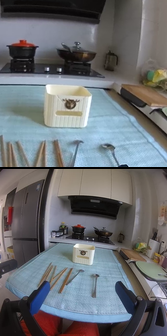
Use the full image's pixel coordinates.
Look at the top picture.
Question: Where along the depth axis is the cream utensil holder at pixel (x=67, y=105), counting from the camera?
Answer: 58.9 cm.

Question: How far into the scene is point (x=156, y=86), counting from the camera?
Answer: 122.6 cm.

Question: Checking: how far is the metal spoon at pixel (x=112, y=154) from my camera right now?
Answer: 49.9 cm.

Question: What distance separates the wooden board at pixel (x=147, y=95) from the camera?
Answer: 93.3 cm.

